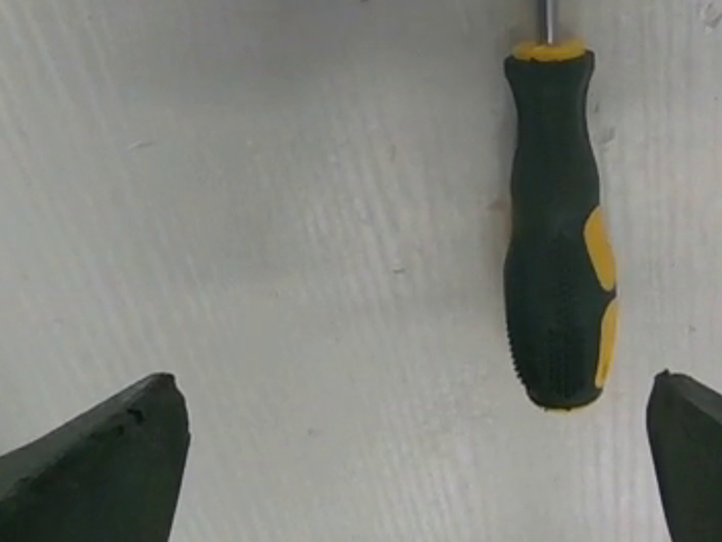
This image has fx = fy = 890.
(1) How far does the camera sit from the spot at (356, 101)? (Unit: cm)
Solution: 19.3 cm
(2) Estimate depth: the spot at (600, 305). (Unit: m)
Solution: 0.187 m
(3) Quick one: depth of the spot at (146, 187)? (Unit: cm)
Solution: 20.8 cm
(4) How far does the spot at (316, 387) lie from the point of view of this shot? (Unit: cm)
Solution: 23.3 cm
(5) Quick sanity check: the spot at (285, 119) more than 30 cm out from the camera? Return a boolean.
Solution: False
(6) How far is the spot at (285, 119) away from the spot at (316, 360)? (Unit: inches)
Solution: 2.5 in
